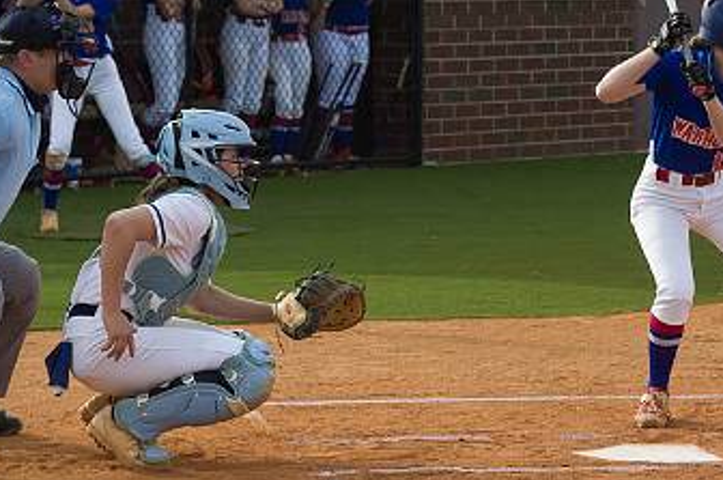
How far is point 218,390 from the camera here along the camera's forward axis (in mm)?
8420

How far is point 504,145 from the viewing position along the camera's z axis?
22.0 meters

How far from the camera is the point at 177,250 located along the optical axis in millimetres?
8287

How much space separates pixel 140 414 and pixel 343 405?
1.40 metres

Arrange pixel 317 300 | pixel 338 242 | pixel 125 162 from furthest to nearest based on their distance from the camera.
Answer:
1. pixel 125 162
2. pixel 338 242
3. pixel 317 300

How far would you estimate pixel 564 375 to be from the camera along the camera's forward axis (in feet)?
34.0

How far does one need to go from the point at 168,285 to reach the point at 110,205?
8856 mm

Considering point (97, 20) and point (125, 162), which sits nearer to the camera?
point (97, 20)

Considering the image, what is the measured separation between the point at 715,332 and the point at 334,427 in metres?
3.10

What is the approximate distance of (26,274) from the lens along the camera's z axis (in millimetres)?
8815

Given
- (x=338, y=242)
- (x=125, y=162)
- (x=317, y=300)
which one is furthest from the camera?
(x=125, y=162)

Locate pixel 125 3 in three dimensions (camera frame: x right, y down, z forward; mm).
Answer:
(-2100, -2109, 21614)

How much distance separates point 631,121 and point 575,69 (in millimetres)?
970

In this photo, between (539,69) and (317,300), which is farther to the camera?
(539,69)

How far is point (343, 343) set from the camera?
37.1 ft

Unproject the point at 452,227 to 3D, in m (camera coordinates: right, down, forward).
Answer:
(0.61, -0.09, 16.26)

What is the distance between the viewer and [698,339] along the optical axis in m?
11.4

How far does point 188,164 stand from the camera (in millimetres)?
8248

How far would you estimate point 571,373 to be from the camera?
34.1ft

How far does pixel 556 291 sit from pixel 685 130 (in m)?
3.99

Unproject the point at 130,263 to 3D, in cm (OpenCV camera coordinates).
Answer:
(-80, 8, 844)

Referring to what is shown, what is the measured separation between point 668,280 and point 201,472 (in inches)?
76.5

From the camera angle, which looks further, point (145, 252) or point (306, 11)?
point (306, 11)
